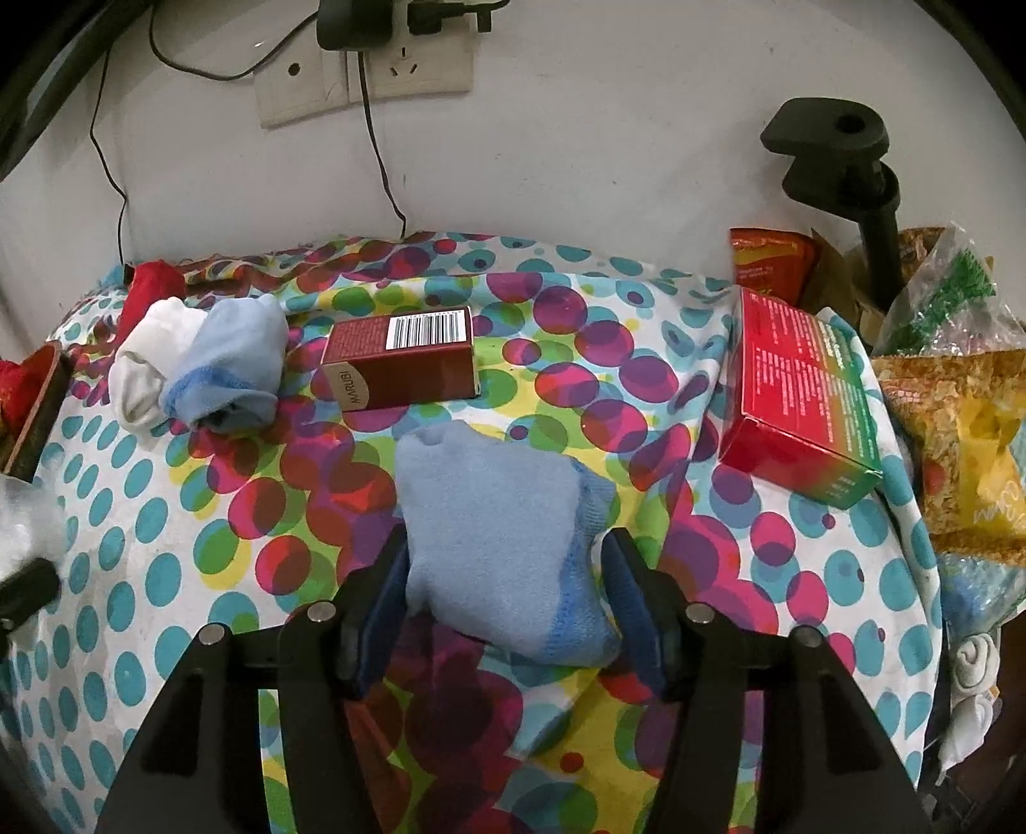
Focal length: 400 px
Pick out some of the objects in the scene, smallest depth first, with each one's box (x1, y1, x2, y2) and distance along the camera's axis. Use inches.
1. light blue folded sock: [395, 421, 619, 667]; 3.7 in
2. red green box: [720, 289, 882, 509]; 4.9 in
3. light blue folded sock: [159, 294, 288, 434]; 5.0 in
4. dark red small box: [321, 307, 480, 412]; 5.7 in
5. red snack packet: [730, 228, 818, 305]; 8.5 in

